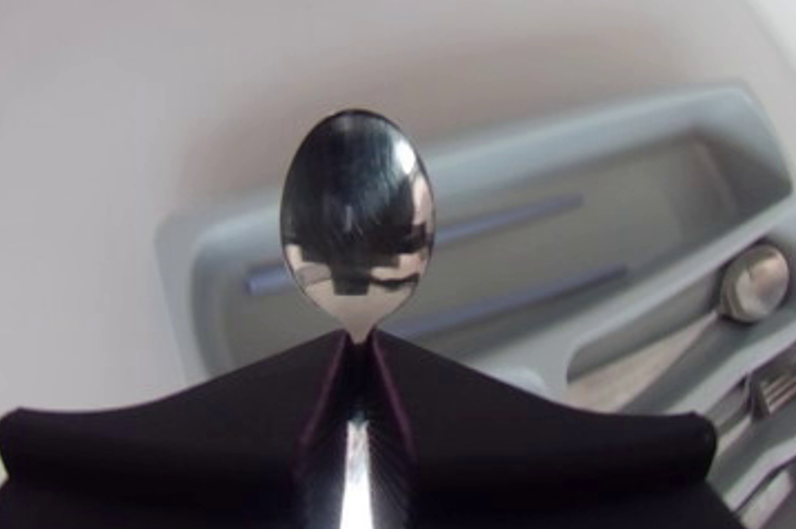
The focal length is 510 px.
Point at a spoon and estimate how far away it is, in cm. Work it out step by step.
Location: (356, 198)
Endpoints: (295, 155), (420, 280)
Span in the image = √((420 - 295)² + (280 - 155)²) = 177 px
Actual span ≈ 3.7 cm
Depth = focal length · actual span / span in the image = 510 · 3.7 / 177 = 10.7 cm
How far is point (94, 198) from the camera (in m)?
0.208
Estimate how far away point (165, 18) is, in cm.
25.5
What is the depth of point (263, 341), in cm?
19.8
